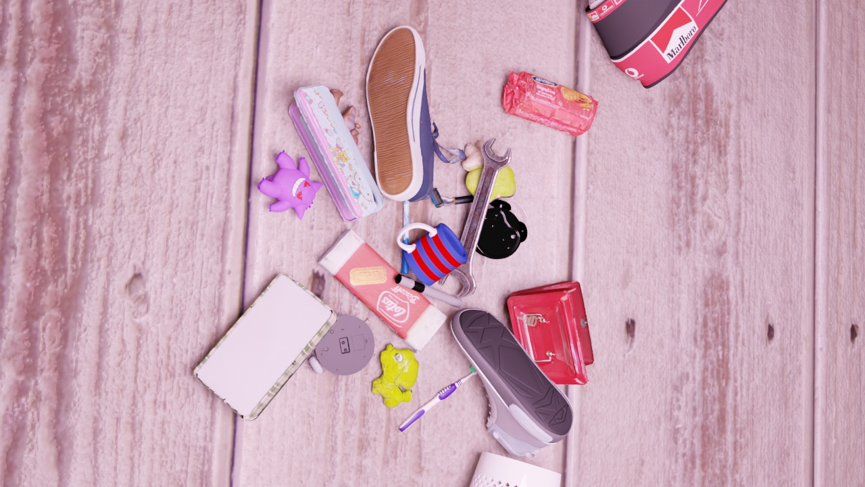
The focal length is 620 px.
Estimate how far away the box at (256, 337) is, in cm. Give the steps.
Edge pixels: (311, 291), (220, 399)
Physical size: about 21.2 cm
Size in the image = sqrt((311 - 220)^2 + (399 - 291)^2) = 141 px
Distance from the camera = focal length * physical size / size in the image = 620 * 21.2 / 141 = 93.2 cm
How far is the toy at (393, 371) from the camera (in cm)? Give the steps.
Edge pixels: (404, 348), (388, 407)
Physical size: about 10.0 cm
Size in the image = sqrt((404 - 388)^2 + (407 - 348)^2) = 61 px
Distance from the camera = focal length * physical size / size in the image = 620 * 10.0 / 61 = 101.6 cm
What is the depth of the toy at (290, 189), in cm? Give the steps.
Edge pixels: (304, 157), (270, 211)
Physical size: about 9.9 cm
Size in the image = sqrt((304 - 270)^2 + (211 - 157)^2) = 64 px
Distance from the camera = focal length * physical size / size in the image = 620 * 9.9 / 64 = 95.9 cm
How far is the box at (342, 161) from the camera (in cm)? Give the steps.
Edge pixels: (302, 86), (367, 216)
Physical size: about 22.3 cm
Size in the image = sqrt((367 - 302)^2 + (216 - 86)^2) = 145 px
Distance from the camera = focal length * physical size / size in the image = 620 * 22.3 / 145 = 95.4 cm
